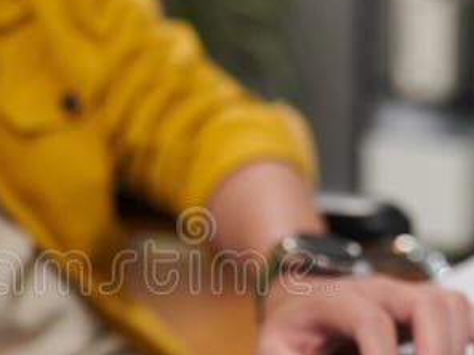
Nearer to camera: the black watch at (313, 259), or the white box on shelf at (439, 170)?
black watch
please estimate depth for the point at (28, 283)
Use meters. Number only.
1.22
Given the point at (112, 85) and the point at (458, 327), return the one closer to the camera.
point at (458, 327)
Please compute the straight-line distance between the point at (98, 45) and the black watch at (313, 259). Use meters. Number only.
0.41
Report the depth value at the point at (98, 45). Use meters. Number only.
1.35
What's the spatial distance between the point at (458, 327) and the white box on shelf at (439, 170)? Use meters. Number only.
2.01
